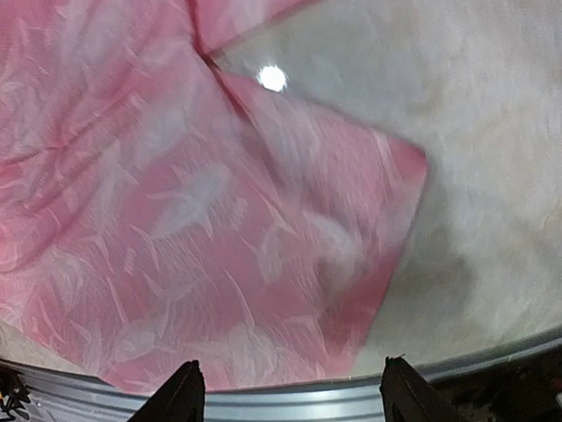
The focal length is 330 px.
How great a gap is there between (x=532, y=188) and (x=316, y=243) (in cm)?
17.5

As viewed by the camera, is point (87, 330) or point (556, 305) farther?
point (87, 330)

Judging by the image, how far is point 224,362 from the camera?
0.932ft

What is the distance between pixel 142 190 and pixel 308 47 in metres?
0.167

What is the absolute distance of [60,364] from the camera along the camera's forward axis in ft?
1.111

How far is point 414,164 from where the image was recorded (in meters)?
0.215

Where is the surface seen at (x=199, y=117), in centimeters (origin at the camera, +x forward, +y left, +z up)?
(22.9, 5.9, 6.8)

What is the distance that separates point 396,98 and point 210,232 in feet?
0.547

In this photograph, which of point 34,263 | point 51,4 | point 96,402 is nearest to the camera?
point 51,4

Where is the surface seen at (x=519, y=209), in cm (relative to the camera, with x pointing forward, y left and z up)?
(20.9, -18.3, 0.1)

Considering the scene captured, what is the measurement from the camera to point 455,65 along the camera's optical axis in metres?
0.192

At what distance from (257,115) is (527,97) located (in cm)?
20.1

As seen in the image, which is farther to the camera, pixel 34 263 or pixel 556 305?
pixel 34 263

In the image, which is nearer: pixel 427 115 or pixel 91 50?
pixel 427 115

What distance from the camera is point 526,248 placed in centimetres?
21.5

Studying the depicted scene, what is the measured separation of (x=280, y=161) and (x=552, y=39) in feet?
0.776

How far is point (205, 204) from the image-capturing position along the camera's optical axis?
0.806ft

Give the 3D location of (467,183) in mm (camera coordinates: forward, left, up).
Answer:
(211, -133, 20)

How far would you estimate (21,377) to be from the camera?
0.379 meters

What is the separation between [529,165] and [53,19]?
42.6 cm

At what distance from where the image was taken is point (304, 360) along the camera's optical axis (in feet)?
0.884

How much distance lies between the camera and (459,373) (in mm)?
250

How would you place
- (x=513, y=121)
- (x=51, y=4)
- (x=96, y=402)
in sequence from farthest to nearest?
(x=96, y=402)
(x=51, y=4)
(x=513, y=121)
